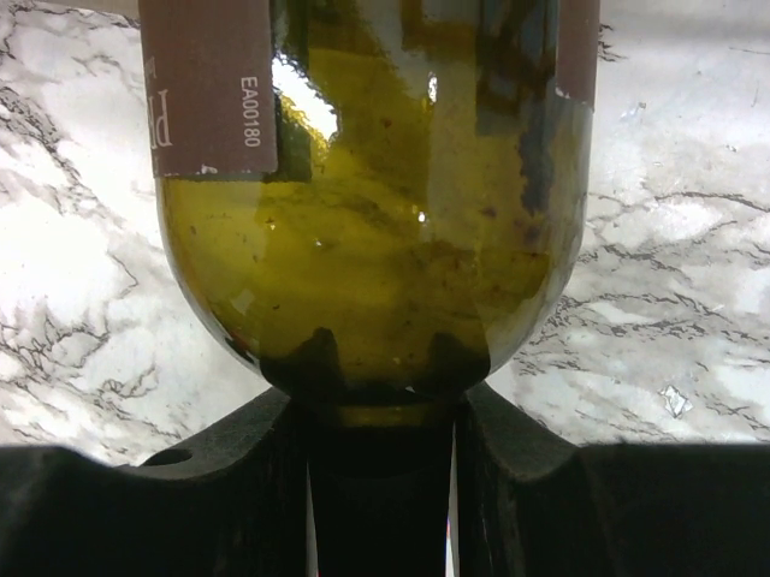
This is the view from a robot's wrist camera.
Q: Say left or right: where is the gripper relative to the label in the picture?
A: Right
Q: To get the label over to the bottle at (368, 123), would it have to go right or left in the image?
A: Right
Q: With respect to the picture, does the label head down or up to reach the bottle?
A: Down
